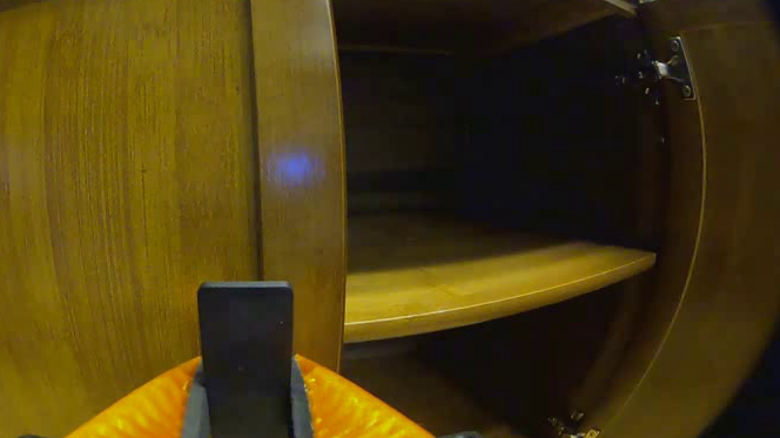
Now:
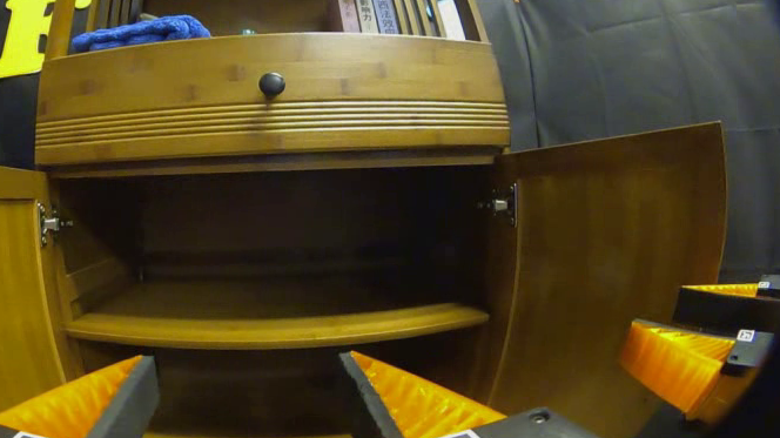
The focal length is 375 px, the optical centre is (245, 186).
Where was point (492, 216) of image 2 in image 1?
[648, 91]
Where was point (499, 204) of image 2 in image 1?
[661, 69]
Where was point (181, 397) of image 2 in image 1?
hidden
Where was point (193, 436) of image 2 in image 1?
out of view
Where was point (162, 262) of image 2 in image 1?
hidden
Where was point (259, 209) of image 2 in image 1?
hidden
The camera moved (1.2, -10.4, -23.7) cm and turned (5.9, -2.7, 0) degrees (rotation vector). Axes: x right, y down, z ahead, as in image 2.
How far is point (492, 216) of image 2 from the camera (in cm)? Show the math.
Same point in image 1: (648, 91)
Lens distortion: too large to triangulate
Estimated depth ≈ 37.7 cm
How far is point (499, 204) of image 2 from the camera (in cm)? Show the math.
Same point in image 1: (661, 69)
Lens distortion: too large to triangulate
Estimated depth ≈ 34.9 cm
